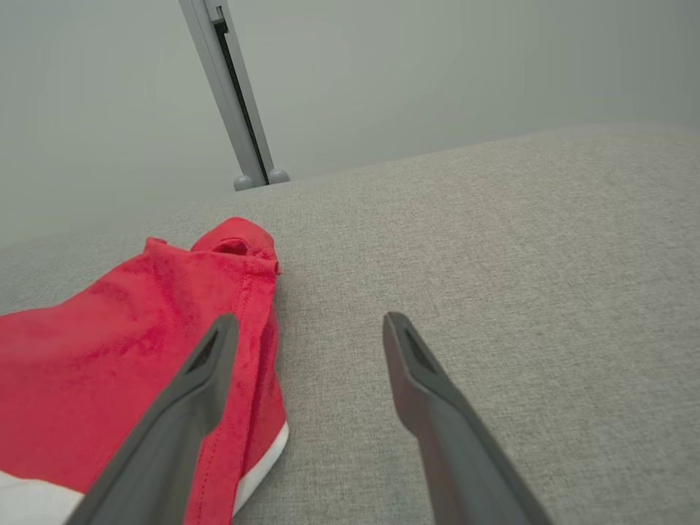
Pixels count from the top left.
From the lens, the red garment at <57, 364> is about 6 inches away.
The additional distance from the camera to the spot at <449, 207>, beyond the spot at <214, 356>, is 8 inches.
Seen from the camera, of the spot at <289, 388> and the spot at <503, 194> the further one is the spot at <503, 194>.
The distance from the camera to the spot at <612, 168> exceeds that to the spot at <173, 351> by 5 inches.
